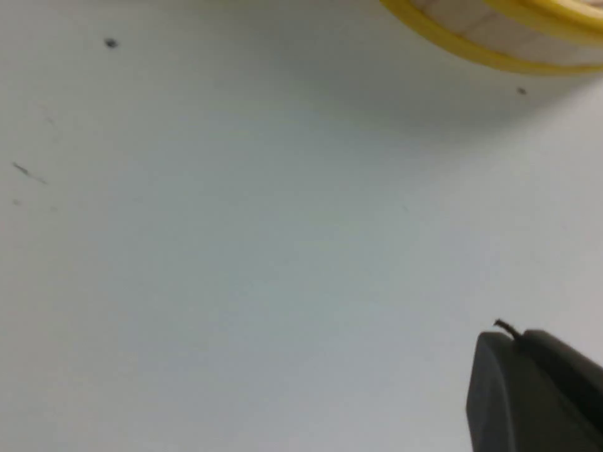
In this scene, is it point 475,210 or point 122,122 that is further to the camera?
point 475,210

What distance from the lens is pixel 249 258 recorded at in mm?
247

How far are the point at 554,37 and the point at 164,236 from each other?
0.562ft

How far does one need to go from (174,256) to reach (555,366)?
17.2cm

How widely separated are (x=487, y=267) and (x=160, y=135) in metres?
0.159

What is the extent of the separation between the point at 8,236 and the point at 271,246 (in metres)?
0.108

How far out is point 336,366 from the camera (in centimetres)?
25.6

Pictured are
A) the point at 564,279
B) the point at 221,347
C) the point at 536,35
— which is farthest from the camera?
the point at 564,279

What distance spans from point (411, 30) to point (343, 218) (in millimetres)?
89

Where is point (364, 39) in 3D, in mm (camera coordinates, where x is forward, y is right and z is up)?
(252, 28, 82)

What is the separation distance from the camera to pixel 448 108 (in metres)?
0.260

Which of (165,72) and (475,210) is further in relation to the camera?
(475,210)

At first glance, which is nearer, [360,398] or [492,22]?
[492,22]

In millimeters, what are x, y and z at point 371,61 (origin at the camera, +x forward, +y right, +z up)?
(253, 31, 73)

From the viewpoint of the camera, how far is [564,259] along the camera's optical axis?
27.2 centimetres

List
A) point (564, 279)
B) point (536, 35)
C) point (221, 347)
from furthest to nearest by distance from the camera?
point (564, 279) → point (221, 347) → point (536, 35)

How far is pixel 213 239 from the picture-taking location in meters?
0.244

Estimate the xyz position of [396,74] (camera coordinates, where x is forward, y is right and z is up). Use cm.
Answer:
(25.5, 4.2, 6.8)

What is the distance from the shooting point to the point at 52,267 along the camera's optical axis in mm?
233

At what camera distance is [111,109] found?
23.4cm

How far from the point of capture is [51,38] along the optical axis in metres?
0.228

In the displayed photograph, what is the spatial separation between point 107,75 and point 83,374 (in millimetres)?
125

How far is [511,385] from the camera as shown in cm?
9.5
